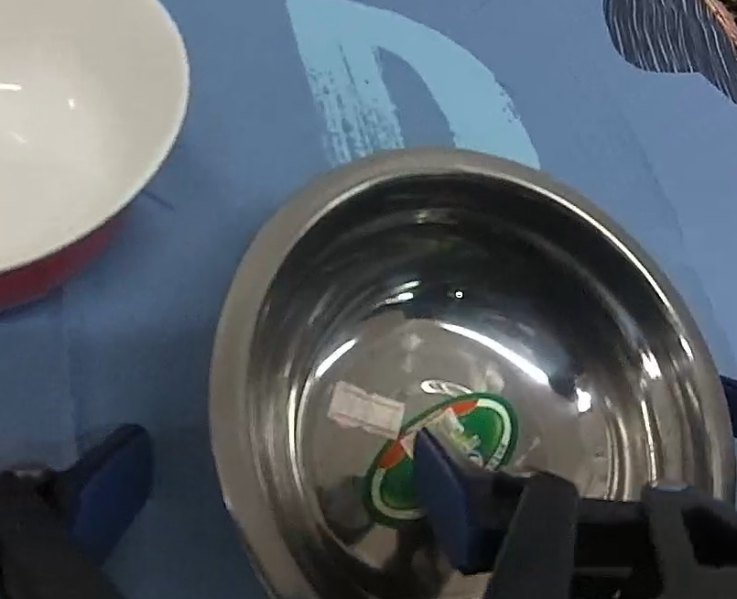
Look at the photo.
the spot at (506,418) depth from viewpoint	0.187 metres.
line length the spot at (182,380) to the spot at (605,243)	0.119 metres.
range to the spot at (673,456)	0.167 metres.
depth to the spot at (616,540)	0.089 metres.
